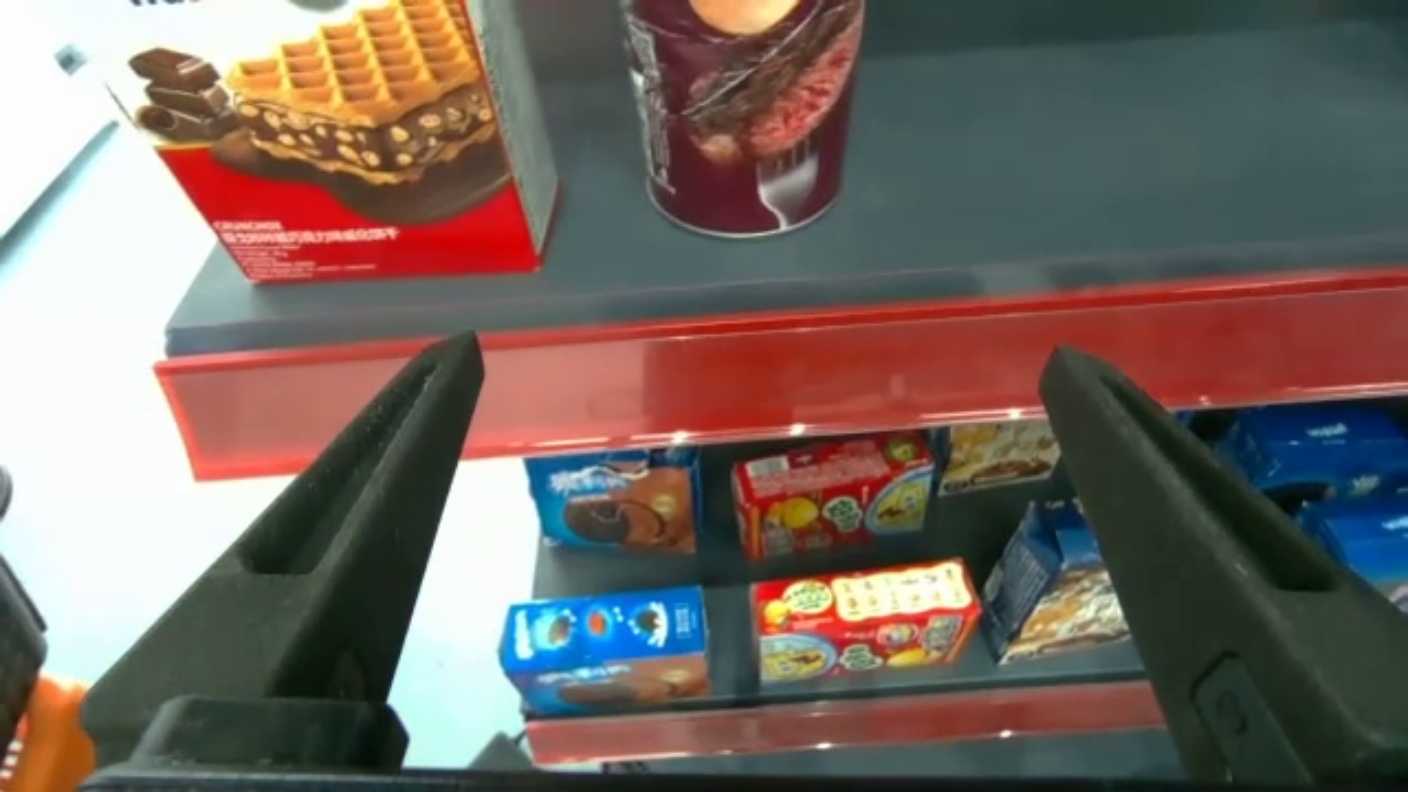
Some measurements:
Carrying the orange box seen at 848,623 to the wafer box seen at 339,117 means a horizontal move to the left in the frame.
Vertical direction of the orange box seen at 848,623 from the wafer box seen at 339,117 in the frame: down
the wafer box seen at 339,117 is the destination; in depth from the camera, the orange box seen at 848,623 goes closer
